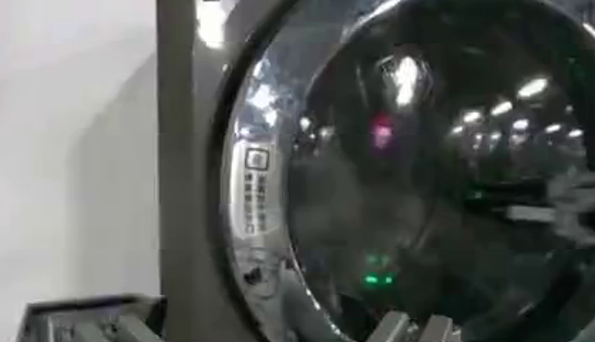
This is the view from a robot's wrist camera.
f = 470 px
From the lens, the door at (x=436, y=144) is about 61 centimeters away.
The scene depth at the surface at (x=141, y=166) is 127 centimeters.
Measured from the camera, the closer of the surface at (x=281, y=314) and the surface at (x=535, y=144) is the surface at (x=281, y=314).
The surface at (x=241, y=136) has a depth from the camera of 52 centimeters.
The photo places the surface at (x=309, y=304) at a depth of 53 centimeters.
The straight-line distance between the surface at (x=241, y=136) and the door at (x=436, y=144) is 25 centimeters.
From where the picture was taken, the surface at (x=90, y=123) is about 124 centimeters away.
